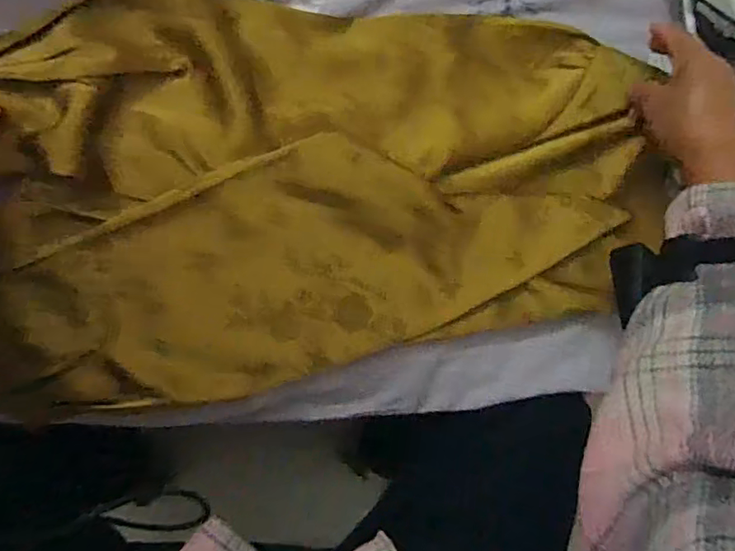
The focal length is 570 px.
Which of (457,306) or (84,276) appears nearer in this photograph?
(84,276)

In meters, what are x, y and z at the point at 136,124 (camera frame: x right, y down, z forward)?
(-0.183, -0.120, 0.454)

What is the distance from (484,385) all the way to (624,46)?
34.5 centimetres

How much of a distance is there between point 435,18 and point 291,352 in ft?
1.056

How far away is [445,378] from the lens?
54.6cm

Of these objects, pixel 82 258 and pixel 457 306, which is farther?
pixel 457 306

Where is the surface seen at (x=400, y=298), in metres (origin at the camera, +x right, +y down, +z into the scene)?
(0.029, 0.019, 0.501)

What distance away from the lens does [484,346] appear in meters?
0.537

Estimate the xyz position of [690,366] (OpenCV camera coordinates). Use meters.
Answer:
(0.192, 0.054, 0.338)

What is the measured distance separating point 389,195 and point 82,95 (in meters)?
0.248

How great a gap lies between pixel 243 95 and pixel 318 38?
8.5cm

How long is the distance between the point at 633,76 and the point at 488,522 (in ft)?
1.472

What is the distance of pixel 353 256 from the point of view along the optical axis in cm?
48.6

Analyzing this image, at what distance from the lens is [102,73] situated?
0.445 metres

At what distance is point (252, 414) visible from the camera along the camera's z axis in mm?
542

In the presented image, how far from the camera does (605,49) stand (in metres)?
0.509

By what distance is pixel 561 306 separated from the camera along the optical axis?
0.516 m

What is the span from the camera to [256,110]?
476 millimetres

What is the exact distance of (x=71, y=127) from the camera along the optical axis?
1.428 feet

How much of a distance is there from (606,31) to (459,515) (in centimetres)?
49.1

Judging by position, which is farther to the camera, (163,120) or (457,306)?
(457,306)
